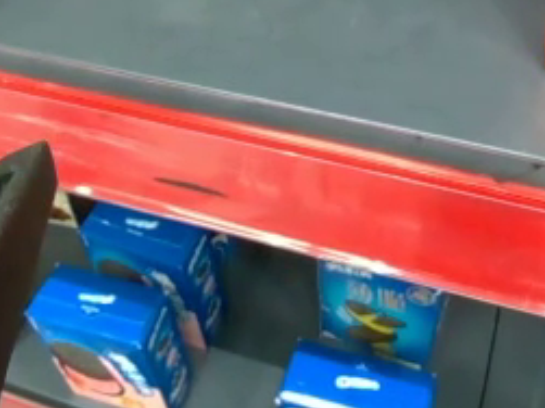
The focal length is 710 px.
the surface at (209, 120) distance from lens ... 9 in.
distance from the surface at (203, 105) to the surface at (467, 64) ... 4 in.
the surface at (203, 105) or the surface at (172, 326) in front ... The surface at (203, 105).
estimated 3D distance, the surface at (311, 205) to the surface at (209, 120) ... 2 in.
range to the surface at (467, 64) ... 10 in.
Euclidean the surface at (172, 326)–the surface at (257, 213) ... 12 in.
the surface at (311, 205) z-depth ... 10 in.
